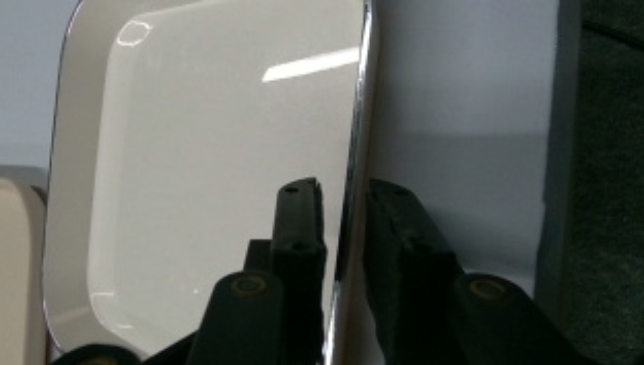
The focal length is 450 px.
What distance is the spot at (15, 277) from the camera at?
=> 0.239 metres
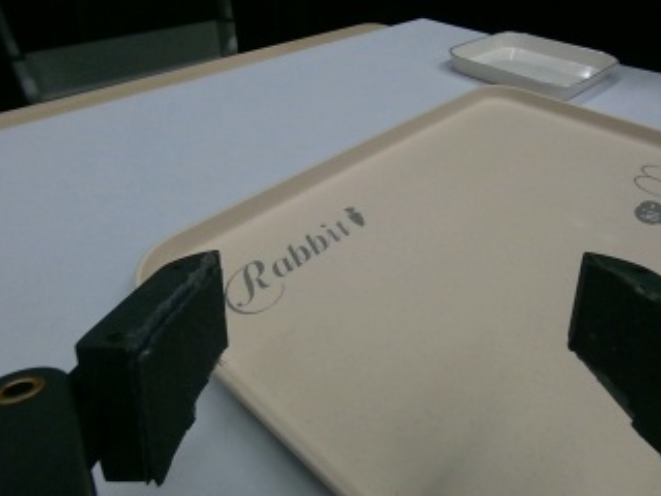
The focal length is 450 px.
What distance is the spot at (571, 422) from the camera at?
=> 0.172 metres
